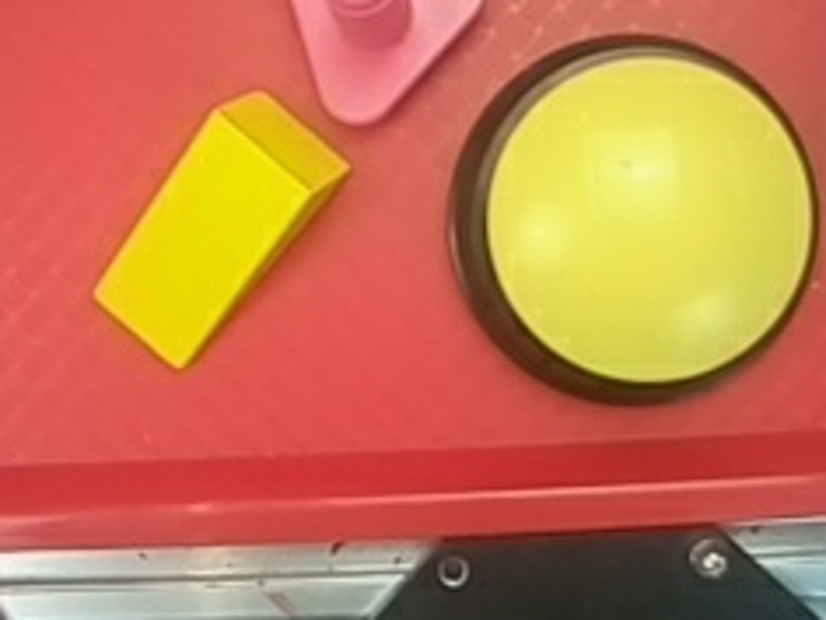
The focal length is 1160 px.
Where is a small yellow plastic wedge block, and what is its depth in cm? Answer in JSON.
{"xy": [222, 229], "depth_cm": 26.2}
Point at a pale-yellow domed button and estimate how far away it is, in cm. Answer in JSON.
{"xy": [631, 218], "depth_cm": 24.4}
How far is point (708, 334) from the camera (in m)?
0.246
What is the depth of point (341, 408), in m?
0.277
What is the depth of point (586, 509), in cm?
26.5
